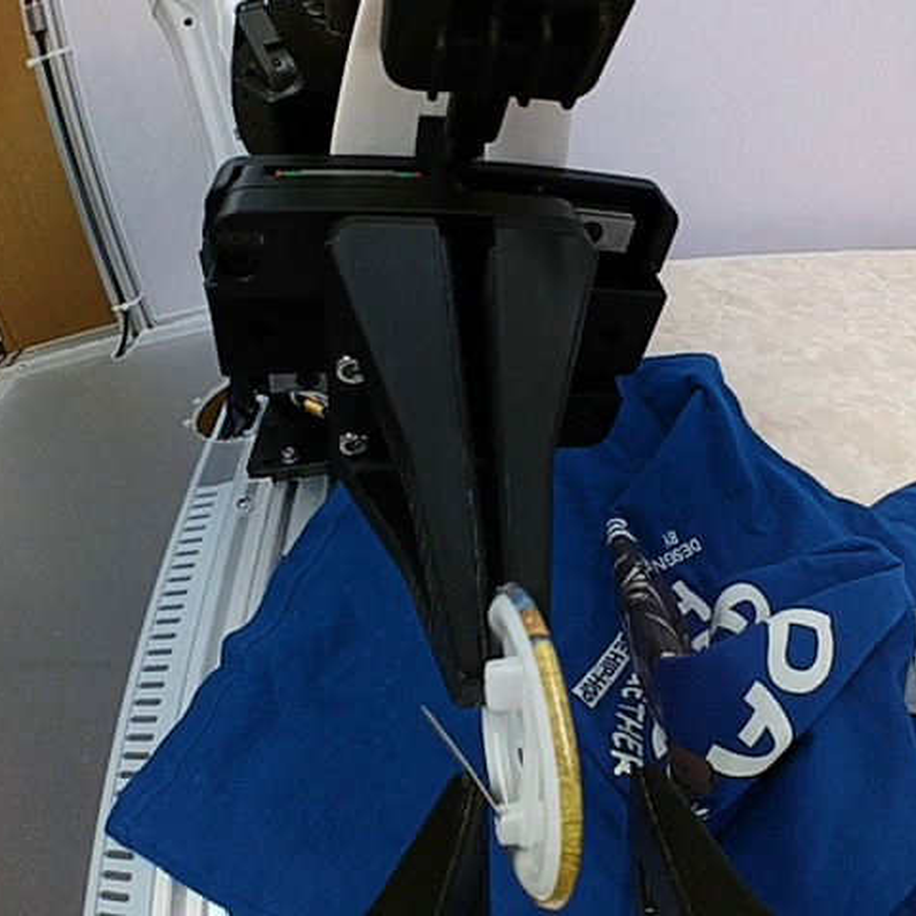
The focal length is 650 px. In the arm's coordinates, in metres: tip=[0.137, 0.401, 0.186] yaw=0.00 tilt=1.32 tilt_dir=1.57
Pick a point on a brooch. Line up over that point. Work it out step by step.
Brooch: at (535, 754)
Spot straight below the gripper: (550, 793)
Gap right in the image ≈ -0.002 m
Gap up in the image ≈ -0.006 m (as if seen from straight overhead; perspective puts the point's pixel above the landing spot)
Image right, in the arm's axes = (cos(yaw), sin(yaw)) = (cos(0.00), sin(0.00)) = (1.000, 0.000)
Image up, in the arm's axes = (-sin(yaw), cos(yaw)) = (0.000, 1.000)
Move = gap right × image right + gap up × image up = -0.002 × (1.000, 0.000) + (-0.006) × (0.000, 1.000) = (-0.002, -0.006) m
New position = tip + move = (0.137, 0.401) + (-0.002, -0.006) = (0.135, 0.395) m
Distance to move = √((-0.002)² + (-0.006)²) = 0.006 m
Lined up before moving (within 0.02 m)? 0.006 < 0.02, so yes
